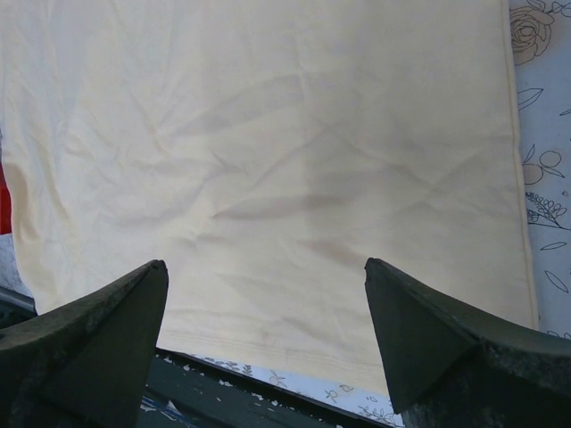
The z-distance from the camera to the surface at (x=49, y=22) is 36.3 cm.
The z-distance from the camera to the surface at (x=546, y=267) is 20.1 cm.
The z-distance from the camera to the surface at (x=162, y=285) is 13.9 cm.
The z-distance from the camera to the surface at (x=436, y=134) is 21.4 cm.
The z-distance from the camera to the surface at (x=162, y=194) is 33.0 cm.
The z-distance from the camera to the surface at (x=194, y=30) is 28.1 cm.
